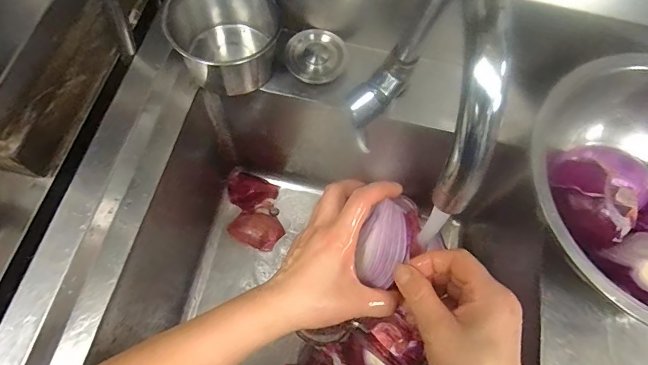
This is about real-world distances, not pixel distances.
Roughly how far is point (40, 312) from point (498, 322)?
1.363ft

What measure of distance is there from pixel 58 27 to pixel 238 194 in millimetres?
379

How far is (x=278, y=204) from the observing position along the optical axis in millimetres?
743

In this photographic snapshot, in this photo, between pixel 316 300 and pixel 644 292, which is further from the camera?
pixel 644 292

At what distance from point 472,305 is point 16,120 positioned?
464 millimetres

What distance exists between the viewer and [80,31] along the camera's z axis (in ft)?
1.510

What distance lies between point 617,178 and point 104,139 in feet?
1.873

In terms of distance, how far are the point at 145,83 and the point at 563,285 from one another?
21.25 inches

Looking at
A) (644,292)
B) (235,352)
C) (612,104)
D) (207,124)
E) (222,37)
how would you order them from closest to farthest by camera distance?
1. (235,352)
2. (644,292)
3. (612,104)
4. (222,37)
5. (207,124)

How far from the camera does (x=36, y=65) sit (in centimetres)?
42.2

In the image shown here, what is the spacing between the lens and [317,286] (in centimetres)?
30.9

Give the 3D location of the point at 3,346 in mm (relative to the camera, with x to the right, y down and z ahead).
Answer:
(-304, 155, 380)

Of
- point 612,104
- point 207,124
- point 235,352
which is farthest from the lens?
point 207,124

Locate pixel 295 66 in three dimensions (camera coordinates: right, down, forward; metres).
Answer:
(-0.038, -0.154, 0.530)

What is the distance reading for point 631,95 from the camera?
41.9 centimetres

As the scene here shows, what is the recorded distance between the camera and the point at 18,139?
0.412m

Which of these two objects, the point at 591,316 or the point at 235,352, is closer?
the point at 235,352

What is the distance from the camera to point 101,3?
0.471 metres

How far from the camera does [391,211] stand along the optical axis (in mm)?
332

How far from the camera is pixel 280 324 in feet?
0.998

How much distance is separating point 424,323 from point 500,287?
0.055m

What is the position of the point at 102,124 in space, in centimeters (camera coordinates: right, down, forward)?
(-25.3, -6.6, 45.9)

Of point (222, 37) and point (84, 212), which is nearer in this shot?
point (84, 212)
